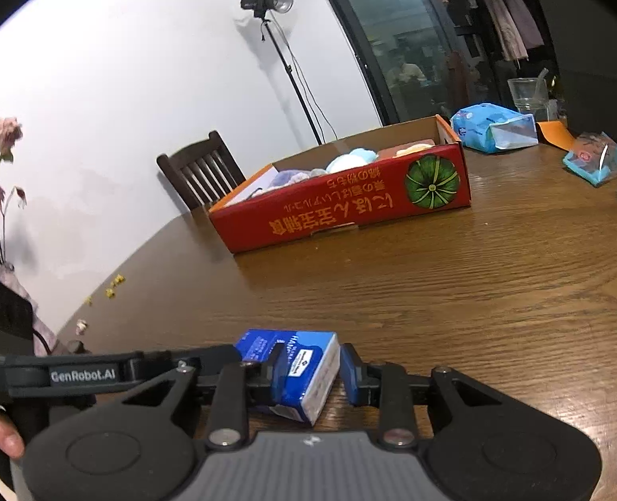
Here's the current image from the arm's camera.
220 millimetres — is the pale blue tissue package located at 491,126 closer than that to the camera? no
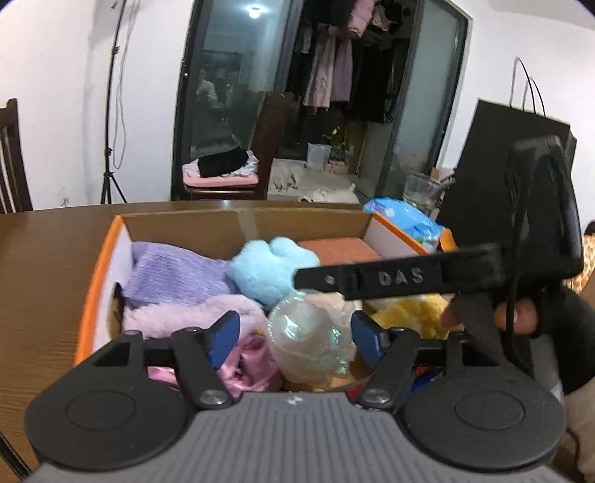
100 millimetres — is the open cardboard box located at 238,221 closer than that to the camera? no
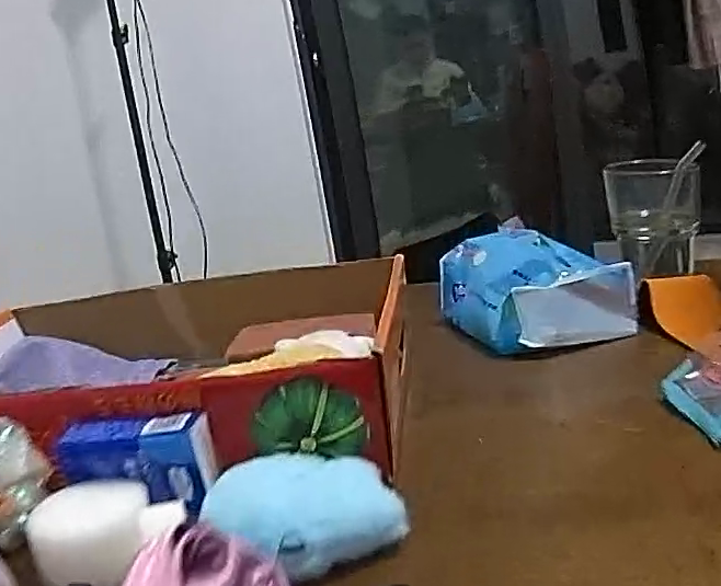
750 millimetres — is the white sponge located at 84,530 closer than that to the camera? yes
